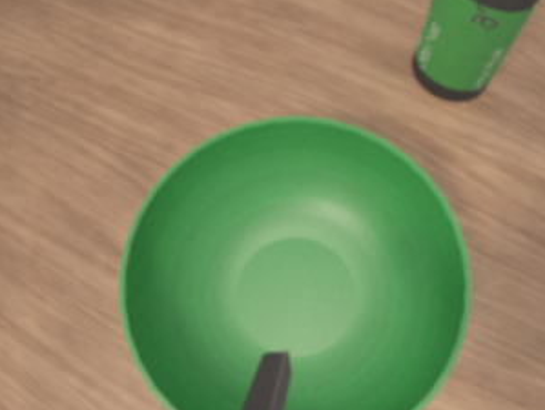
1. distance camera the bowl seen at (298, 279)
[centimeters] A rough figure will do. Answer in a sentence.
The bowl seen at (298, 279) sits about 26 cm away.
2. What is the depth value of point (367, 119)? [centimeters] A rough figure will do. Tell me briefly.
Roughly 30 cm.
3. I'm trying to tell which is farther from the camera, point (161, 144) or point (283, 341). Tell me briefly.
Probably point (161, 144).
